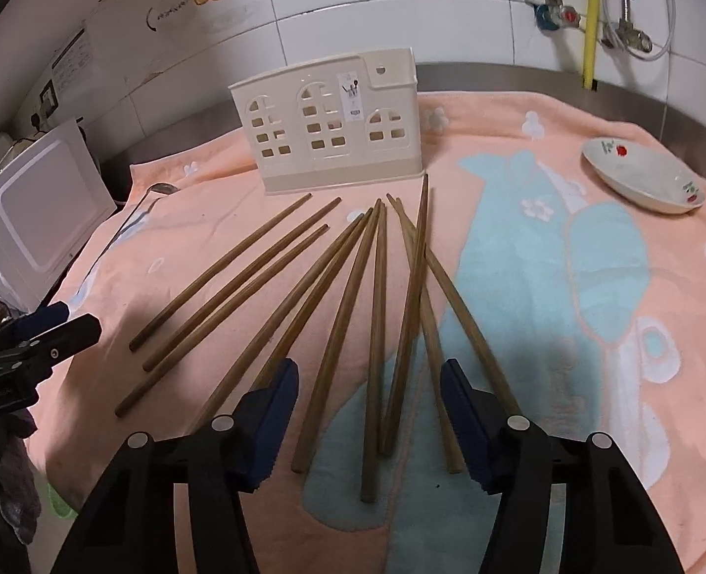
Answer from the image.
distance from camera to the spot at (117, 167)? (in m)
0.474
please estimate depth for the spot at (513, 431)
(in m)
0.067
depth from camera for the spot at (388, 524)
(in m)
0.105
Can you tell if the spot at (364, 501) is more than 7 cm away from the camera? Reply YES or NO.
YES
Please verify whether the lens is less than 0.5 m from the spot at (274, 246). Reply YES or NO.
YES
